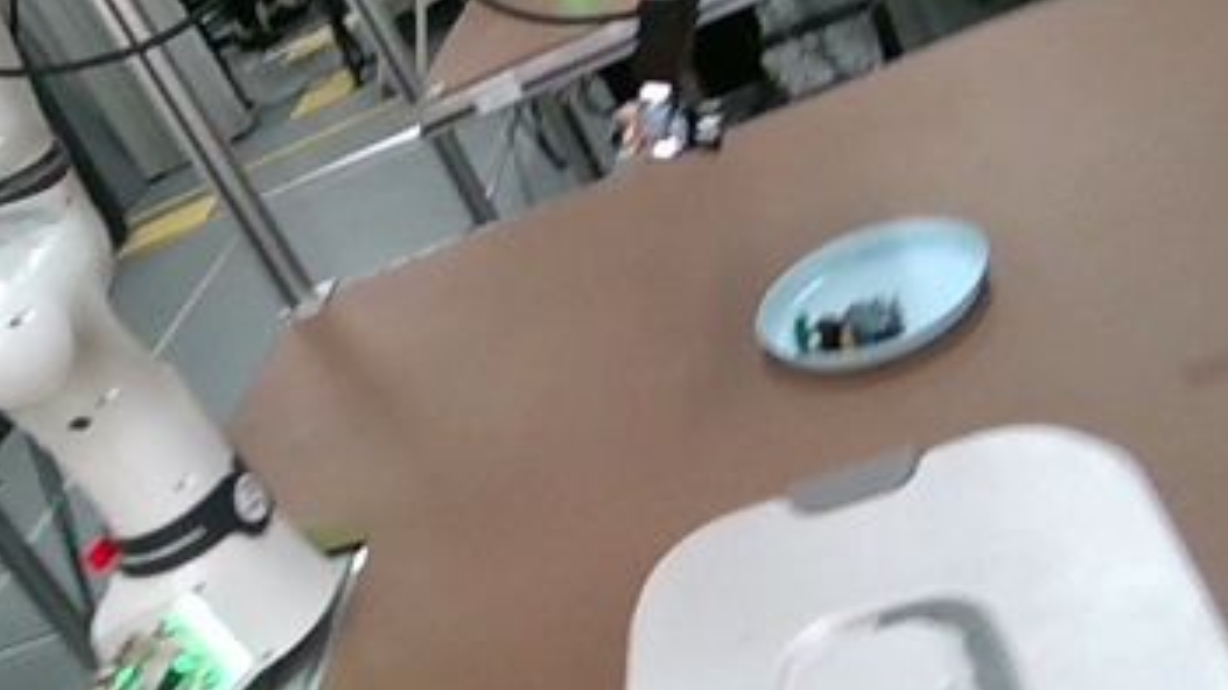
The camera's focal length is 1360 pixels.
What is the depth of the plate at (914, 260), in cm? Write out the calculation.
True size ~ 18.5 cm
Opposite edges: (756, 335), (988, 257)
Size in pixels = sqrt((988 - 756)**2 + (335 - 257)**2) = 245 px
Distance from the camera = focal length * true size / size in pixels = 1360 * 18.5 / 245 = 102.7 cm
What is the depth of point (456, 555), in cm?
106.5
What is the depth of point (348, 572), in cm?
111.7
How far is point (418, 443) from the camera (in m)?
1.252
